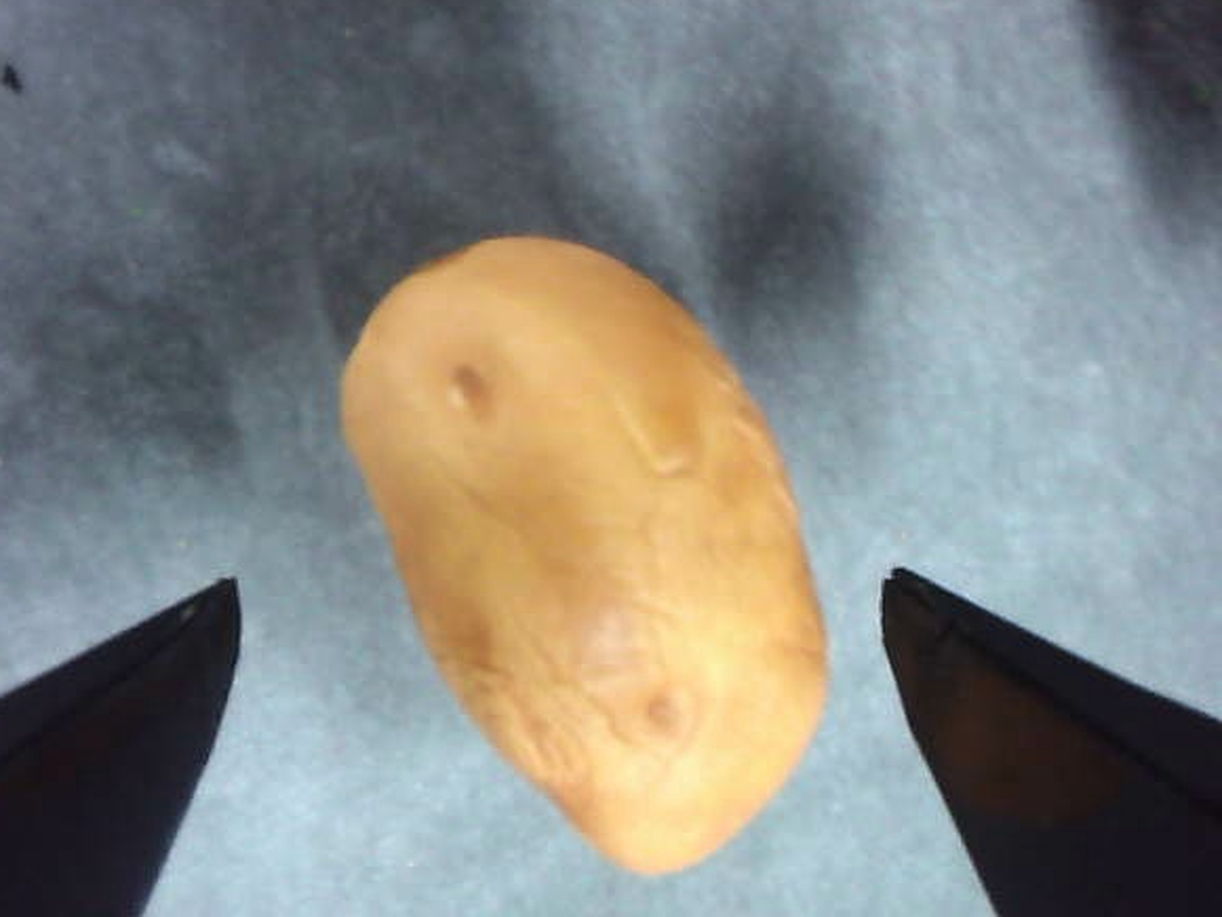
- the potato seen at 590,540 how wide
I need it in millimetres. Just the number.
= 54
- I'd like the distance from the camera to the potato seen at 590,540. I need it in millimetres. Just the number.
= 115
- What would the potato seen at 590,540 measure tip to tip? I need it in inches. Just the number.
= 3.4
